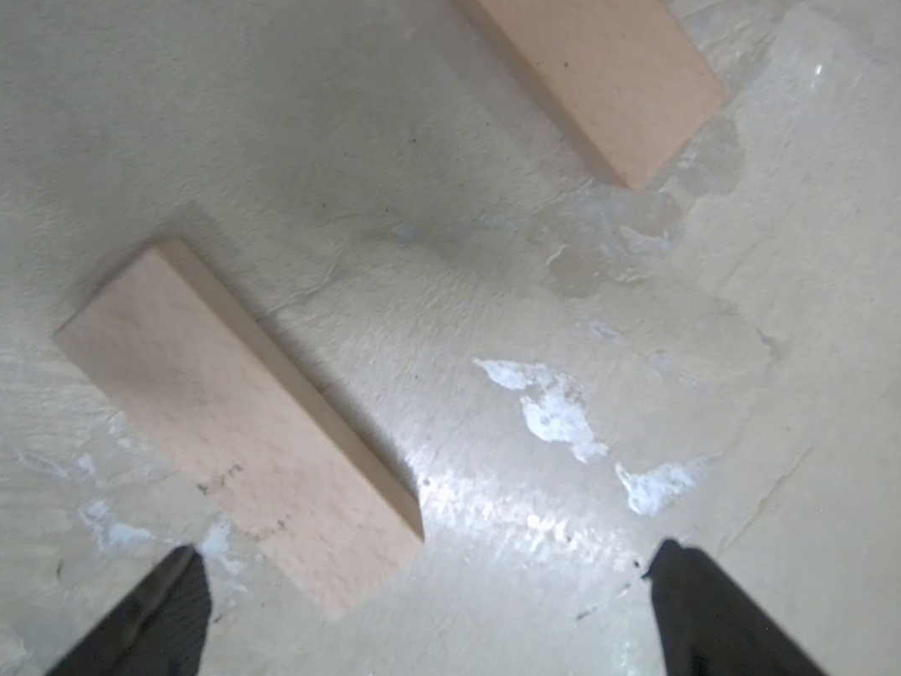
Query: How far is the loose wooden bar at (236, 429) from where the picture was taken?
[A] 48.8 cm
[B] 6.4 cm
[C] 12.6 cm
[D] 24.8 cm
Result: C
